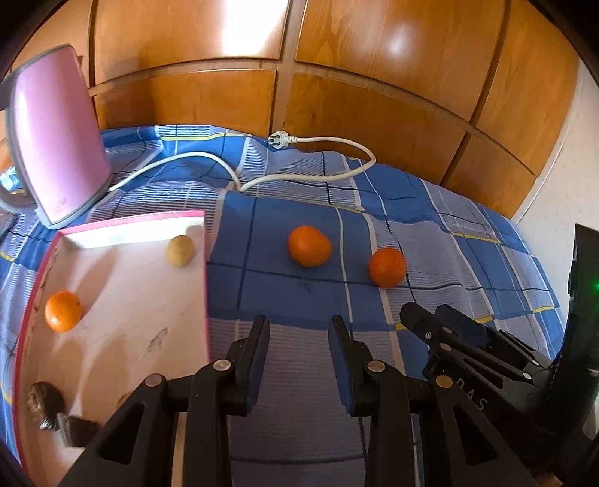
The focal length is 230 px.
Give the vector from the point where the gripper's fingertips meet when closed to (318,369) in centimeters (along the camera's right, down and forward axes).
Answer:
(1.6, 4.6, 2.8)

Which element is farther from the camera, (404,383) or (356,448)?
(356,448)

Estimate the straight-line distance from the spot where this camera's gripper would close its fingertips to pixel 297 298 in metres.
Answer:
0.066

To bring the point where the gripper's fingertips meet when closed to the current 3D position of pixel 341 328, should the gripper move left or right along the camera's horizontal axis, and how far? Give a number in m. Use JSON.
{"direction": "right", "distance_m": 0.021}

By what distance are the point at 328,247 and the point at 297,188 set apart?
120 millimetres

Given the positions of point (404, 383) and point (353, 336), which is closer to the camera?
point (404, 383)

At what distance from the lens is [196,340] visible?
0.150m

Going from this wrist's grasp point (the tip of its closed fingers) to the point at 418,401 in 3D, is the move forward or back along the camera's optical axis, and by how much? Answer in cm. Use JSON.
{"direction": "back", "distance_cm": 6.8}

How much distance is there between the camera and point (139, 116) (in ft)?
0.946

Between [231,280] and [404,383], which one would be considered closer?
[404,383]

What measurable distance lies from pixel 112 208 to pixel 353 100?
39.3 cm

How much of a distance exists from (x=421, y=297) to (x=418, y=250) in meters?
0.071

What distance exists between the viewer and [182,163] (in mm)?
288

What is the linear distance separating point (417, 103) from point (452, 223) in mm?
229

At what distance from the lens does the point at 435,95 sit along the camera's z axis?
28.2 cm

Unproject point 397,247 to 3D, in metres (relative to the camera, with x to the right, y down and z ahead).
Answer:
(0.120, -0.017, 0.257)

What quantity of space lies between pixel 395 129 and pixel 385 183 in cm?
12.0

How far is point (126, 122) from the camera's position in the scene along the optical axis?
0.289 m

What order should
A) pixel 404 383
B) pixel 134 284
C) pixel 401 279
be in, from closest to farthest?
pixel 404 383 < pixel 134 284 < pixel 401 279

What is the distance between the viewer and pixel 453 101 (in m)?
0.284

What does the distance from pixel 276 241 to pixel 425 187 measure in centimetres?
32.3

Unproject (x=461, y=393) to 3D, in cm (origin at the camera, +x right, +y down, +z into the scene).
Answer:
(5.8, 4.6, 5.5)

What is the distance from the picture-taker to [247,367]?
0.251ft

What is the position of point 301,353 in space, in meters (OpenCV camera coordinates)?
(0.004, 0.070, 0.165)

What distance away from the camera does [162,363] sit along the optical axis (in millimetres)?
132

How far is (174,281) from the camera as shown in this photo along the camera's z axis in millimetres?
175

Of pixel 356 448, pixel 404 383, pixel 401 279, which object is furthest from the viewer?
pixel 401 279
